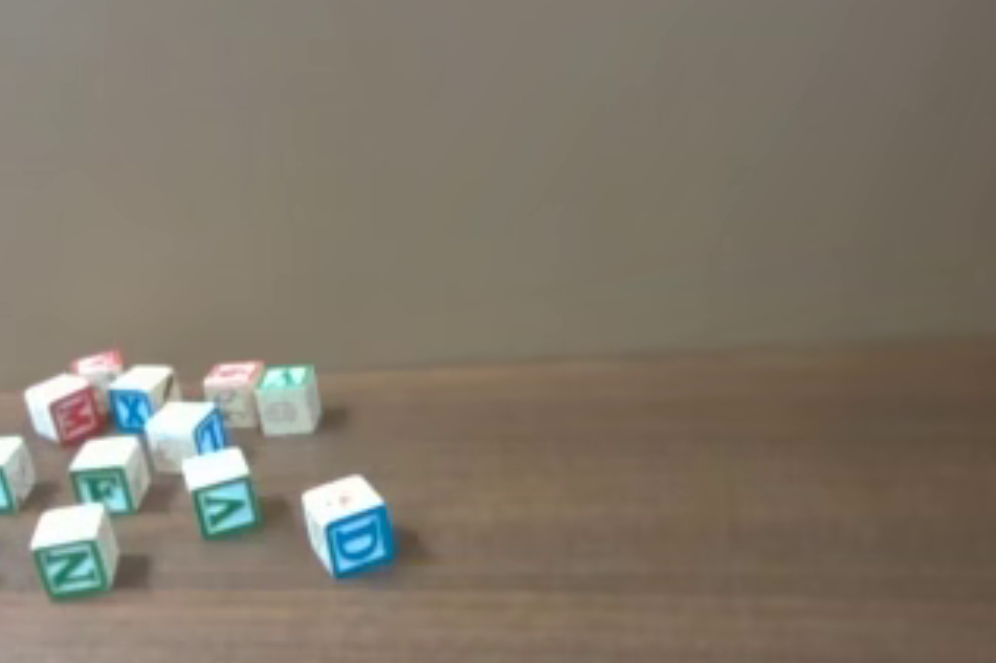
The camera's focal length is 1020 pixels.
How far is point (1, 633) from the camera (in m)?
0.45
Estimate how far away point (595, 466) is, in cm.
51.4
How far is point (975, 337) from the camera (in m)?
0.59
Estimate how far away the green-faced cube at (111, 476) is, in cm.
50.4
